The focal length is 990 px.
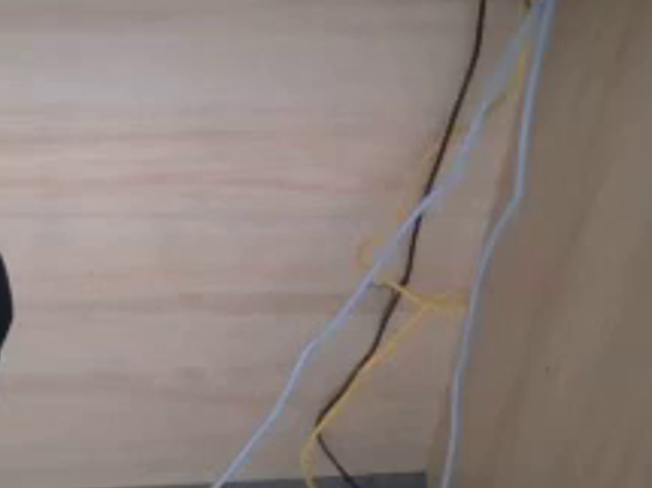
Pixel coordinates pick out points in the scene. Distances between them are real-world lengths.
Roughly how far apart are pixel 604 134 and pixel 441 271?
1.031 ft

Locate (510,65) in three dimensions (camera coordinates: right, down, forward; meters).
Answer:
(0.142, -0.138, 0.801)

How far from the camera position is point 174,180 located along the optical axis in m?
0.874

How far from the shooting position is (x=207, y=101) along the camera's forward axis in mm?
825

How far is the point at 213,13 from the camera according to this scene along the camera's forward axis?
2.541 feet

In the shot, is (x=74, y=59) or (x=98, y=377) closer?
(x=74, y=59)

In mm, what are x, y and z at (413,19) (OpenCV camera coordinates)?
(66, -171, 794)

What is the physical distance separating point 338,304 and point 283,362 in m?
0.099

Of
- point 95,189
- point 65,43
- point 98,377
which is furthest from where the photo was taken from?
point 98,377

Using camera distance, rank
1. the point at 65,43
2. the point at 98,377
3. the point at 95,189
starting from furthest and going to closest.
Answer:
the point at 98,377
the point at 95,189
the point at 65,43

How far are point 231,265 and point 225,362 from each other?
0.137 m

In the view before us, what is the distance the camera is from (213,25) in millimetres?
780

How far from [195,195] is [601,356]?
0.379m

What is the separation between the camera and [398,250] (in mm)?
947

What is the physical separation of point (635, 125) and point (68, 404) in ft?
2.200

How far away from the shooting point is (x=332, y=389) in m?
1.083

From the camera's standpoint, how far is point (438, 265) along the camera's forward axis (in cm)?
96.9

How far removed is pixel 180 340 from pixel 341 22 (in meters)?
0.381

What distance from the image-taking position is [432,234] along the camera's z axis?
94.0 cm

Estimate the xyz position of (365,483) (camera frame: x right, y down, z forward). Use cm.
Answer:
(4.4, 28.8, 118.2)

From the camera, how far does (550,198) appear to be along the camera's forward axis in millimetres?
788

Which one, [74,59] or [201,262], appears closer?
[74,59]
